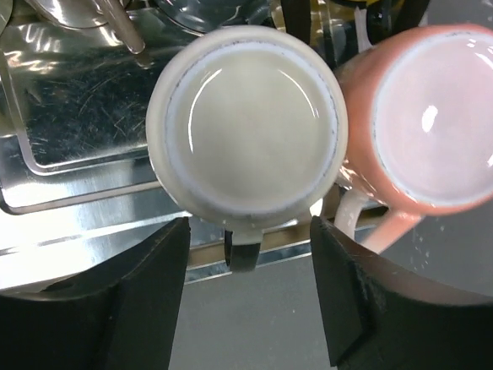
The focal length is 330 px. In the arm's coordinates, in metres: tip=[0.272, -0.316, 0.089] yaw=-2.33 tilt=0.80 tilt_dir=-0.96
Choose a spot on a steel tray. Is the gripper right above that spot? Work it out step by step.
Steel tray: at (57, 203)
Spot straight below the gripper: (248, 225)
Offset right in the image: about -0.106 m
Offset up in the image: about 0.003 m
Image right, in the arm's axes = (cos(yaw), sin(yaw)) = (cos(-2.33), sin(-2.33)) = (-0.688, -0.725)
Image up, in the arm's axes = (-sin(yaw), cos(yaw)) = (0.725, -0.688)
Move = offset right * image right + offset up * image up = -0.106 * (-0.688, -0.725) + 0.003 * (0.725, -0.688) = (0.075, 0.075) m
New position = tip + move = (0.272, -0.316) + (0.075, 0.075) = (0.347, -0.241) m
Distance to move = sqrt(0.075^2 + 0.075^2) = 0.106 m
Lined up (within 0.02 m)? 0.106 >= 0.02, so no
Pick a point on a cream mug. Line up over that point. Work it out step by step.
Cream mug: at (246, 123)
Spot straight below the gripper: (248, 225)
Offset right in the image: about -0.005 m
Offset up in the image: about 0.044 m
Image right, in the arm's axes = (cos(yaw), sin(yaw)) = (cos(-2.33), sin(-2.33)) = (-0.688, -0.725)
Image up, in the arm's axes = (-sin(yaw), cos(yaw)) = (0.725, -0.688)
Move = offset right * image right + offset up * image up = -0.005 * (-0.688, -0.725) + 0.044 * (0.725, -0.688) = (0.035, -0.027) m
New position = tip + move = (0.272, -0.316) + (0.035, -0.027) = (0.307, -0.343) m
Distance to move = sqrt(0.035^2 + (-0.027)^2) = 0.044 m
Lined up already (within 0.02 m)? 0.044 >= 0.02, so no
